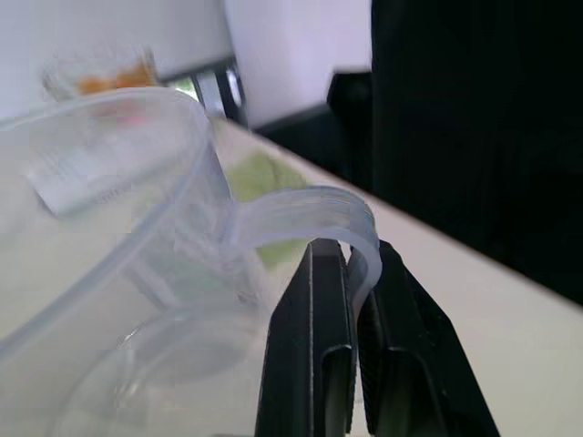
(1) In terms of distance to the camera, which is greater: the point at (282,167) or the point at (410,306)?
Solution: Comparing the point at (410,306) and the point at (282,167), the more distant object is the point at (282,167).
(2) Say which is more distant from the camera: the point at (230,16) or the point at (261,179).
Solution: Comparing how far the point at (230,16) and the point at (261,179) are from the camera, the farther is the point at (230,16).
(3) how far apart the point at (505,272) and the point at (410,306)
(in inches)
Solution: Between the point at (505,272) and the point at (410,306), the distance is 8.1 inches.
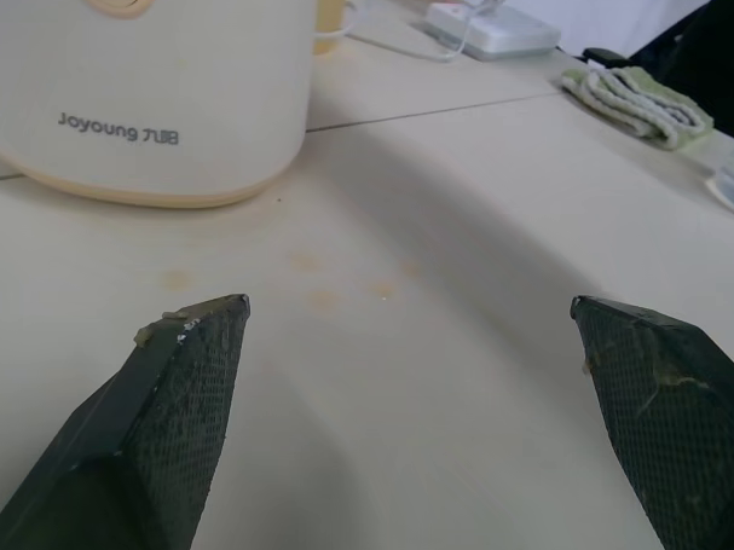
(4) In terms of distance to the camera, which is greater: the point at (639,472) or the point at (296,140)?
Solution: Comparing the point at (296,140) and the point at (639,472), the more distant object is the point at (296,140).
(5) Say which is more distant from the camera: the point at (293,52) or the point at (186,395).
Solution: Comparing how far the point at (293,52) and the point at (186,395) are from the camera, the farther is the point at (293,52).
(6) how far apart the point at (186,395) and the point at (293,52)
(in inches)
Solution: Between the point at (186,395) and the point at (293,52), the distance is 6.3 inches.
